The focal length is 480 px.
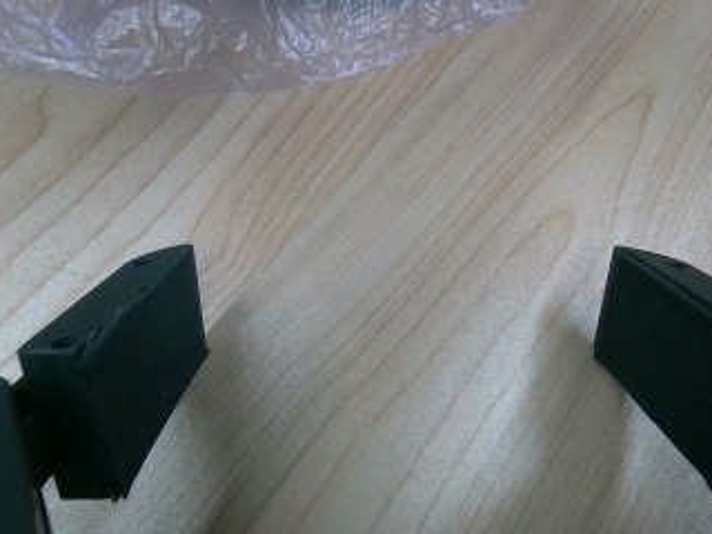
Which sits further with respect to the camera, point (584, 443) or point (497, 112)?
point (497, 112)

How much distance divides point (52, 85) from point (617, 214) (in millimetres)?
153

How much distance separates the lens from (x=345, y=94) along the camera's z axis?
132 millimetres

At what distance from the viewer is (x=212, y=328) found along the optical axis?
103 mm

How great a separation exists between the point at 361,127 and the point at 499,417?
0.078 m

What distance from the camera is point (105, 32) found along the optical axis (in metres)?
0.144

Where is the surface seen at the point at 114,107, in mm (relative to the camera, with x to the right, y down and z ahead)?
(-65, -43, 130)

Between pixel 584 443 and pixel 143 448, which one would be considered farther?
pixel 584 443

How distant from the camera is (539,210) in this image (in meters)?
0.115

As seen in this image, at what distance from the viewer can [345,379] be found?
0.322 ft

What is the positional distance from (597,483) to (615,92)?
10.2 cm

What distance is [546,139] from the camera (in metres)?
0.125

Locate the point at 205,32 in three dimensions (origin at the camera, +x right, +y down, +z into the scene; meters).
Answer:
(-0.044, -0.070, 0.143)

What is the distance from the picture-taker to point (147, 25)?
0.144 meters

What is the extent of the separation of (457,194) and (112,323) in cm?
8.2

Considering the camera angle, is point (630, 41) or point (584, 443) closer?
point (584, 443)

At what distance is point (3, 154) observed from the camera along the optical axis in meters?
0.124

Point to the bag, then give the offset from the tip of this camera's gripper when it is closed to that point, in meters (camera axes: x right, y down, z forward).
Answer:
(225,38), offset (-0.049, -0.074, 0.028)
